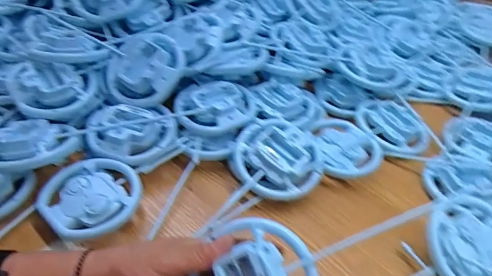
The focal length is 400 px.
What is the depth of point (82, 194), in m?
0.427
